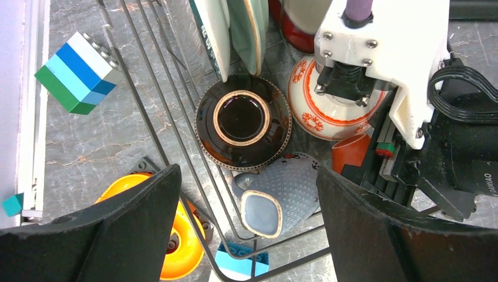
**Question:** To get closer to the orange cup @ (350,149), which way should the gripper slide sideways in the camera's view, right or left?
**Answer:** right

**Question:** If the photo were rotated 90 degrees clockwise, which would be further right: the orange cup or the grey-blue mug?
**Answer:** the orange cup

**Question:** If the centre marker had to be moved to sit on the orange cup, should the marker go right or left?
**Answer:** right

